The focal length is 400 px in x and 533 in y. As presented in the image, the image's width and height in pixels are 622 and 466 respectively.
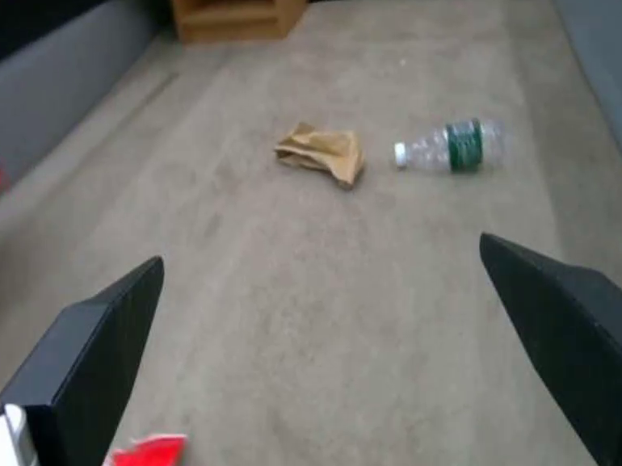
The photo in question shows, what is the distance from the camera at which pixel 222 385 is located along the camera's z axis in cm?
49.1

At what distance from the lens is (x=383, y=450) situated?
1.389 feet

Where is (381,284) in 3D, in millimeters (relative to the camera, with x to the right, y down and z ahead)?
(98, 54, 570)

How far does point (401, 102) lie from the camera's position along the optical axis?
91.3 centimetres

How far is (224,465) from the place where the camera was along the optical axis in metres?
0.43

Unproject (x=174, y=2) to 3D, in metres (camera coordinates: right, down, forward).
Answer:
(-0.468, -0.593, 1.319)

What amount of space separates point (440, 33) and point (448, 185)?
24.08 inches

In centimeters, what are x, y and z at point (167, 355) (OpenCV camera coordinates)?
(-19.2, 12.3, 52.8)

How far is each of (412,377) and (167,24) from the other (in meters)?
1.49

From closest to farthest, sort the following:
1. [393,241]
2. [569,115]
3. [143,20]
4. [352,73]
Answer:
[393,241] < [569,115] < [352,73] < [143,20]

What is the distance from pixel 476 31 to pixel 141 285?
4.024 feet

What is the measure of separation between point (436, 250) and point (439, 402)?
19.7 centimetres

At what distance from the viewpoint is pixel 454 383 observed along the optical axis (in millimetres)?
463

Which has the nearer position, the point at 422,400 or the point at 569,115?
the point at 422,400

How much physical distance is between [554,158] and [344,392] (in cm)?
51.1

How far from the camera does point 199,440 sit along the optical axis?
0.45m

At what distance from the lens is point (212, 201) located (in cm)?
75.0

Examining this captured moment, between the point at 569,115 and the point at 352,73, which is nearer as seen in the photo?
the point at 569,115

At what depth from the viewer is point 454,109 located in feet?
2.83

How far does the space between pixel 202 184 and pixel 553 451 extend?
2.106 feet

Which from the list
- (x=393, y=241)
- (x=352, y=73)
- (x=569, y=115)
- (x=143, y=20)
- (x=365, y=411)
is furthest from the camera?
(x=143, y=20)

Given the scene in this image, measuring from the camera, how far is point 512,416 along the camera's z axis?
432mm

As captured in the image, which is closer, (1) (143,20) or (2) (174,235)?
(2) (174,235)
